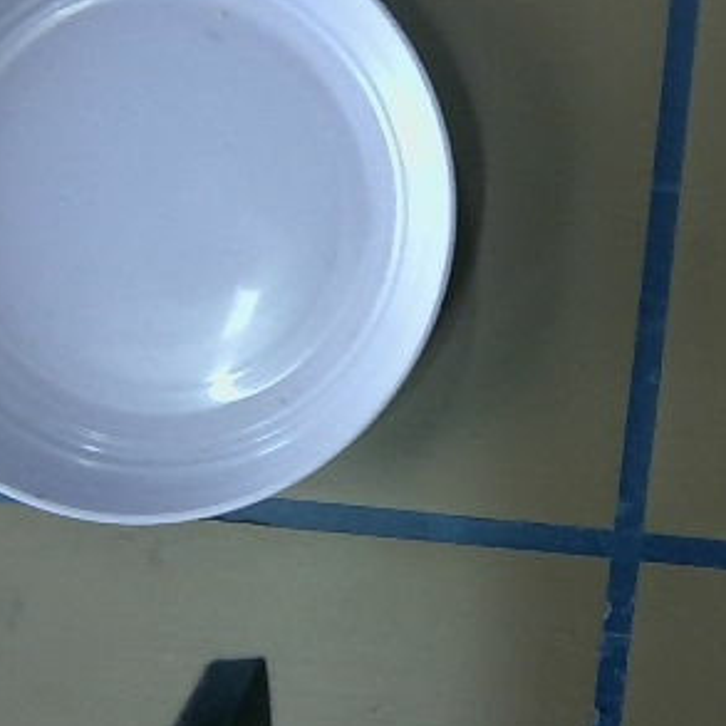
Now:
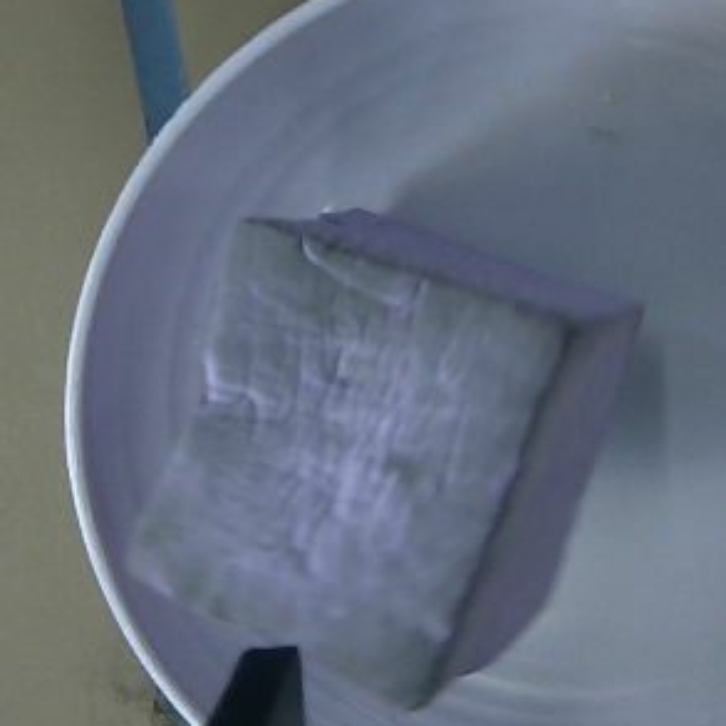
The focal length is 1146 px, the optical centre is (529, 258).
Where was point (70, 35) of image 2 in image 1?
out of view
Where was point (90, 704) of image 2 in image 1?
out of view
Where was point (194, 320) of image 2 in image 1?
out of view
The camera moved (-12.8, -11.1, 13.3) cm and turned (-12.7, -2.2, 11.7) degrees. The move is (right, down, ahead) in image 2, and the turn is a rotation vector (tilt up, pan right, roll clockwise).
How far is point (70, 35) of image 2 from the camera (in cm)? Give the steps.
In image 1: out of view, so can't triangulate
Estimated depth ≈ 23.3 cm
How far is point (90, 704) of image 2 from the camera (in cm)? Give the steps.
In image 1: out of view, so can't triangulate
Estimated depth ≈ 27.0 cm
